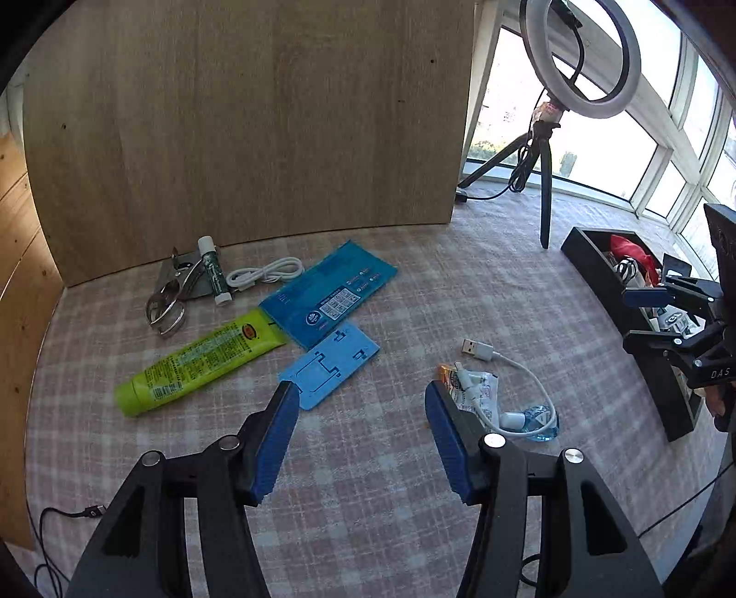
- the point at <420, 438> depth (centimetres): 18.4
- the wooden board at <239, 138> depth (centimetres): 21.2
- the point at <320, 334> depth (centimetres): 22.4
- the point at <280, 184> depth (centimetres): 25.7
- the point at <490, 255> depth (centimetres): 31.4
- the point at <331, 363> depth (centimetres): 20.8
